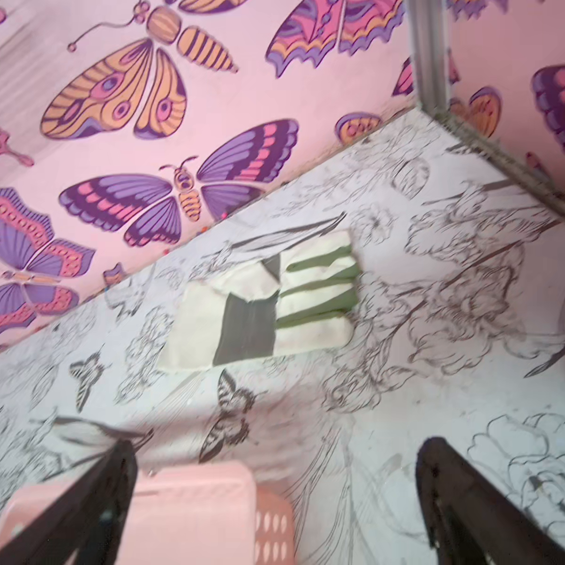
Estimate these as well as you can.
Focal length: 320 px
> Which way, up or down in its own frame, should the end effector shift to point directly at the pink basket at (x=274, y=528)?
down
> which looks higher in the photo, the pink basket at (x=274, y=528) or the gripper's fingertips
the gripper's fingertips
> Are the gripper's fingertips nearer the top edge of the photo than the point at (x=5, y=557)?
yes
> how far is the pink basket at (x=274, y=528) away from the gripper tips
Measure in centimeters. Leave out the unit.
16.9
